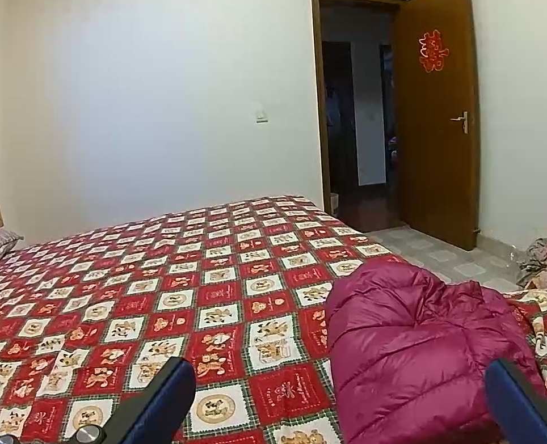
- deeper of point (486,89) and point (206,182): point (206,182)
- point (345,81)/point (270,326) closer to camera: point (270,326)
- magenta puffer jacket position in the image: (414,367)
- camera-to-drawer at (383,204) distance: not in frame
